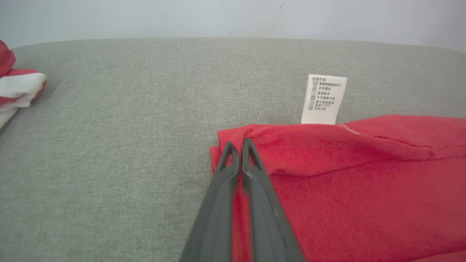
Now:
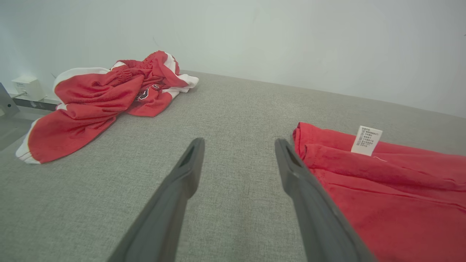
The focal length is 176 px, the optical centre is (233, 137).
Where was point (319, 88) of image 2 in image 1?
[274, 31]
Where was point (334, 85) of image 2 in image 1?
[292, 24]
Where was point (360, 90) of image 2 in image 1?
[324, 27]
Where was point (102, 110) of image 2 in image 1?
out of view
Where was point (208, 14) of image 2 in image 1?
out of view
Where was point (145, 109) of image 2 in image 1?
out of view
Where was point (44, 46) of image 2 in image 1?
out of view
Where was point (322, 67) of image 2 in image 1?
[273, 0]
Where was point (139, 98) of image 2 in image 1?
out of view
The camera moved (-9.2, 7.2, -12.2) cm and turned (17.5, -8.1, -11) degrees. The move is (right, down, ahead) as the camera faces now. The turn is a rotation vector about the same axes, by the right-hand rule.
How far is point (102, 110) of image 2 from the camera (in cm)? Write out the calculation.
Same point in image 1: out of view, so can't triangulate
Estimated depth ≈ 22.8 cm
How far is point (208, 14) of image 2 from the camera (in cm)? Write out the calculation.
Same point in image 1: out of view, so can't triangulate
Estimated depth ≈ 52.3 cm
